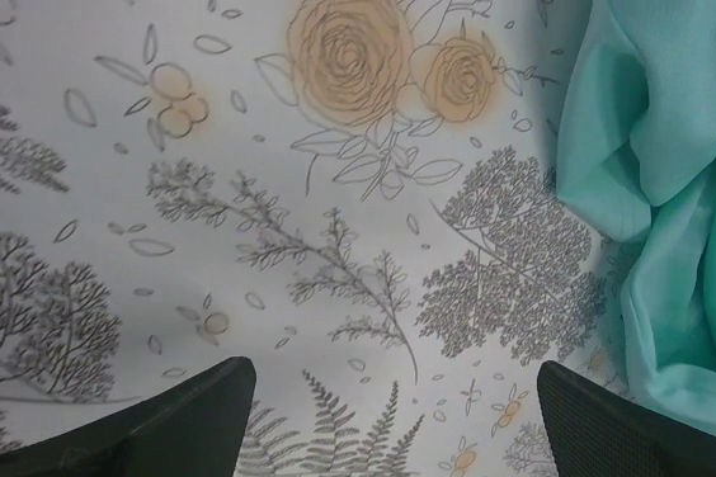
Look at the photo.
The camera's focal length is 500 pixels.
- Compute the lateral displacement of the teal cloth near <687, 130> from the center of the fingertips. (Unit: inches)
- right: 3.8 inches
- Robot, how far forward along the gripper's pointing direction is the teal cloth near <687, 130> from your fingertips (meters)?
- around 0.069 meters
